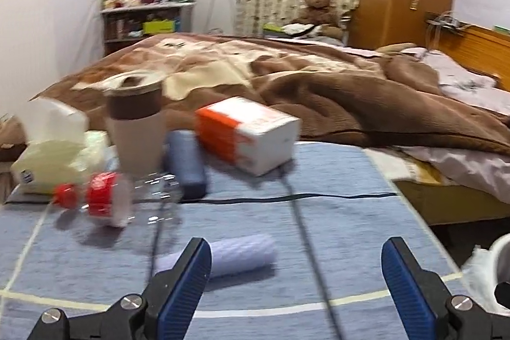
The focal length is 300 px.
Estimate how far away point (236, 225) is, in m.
0.325
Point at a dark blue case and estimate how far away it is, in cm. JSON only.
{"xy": [186, 164], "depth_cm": 37.7}
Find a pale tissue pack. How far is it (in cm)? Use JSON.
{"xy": [48, 149], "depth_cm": 29.7}
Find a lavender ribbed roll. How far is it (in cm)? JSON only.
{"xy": [236, 257], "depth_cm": 25.4}
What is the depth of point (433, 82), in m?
1.001
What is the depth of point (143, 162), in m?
0.358
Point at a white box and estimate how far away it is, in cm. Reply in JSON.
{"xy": [250, 134], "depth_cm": 38.0}
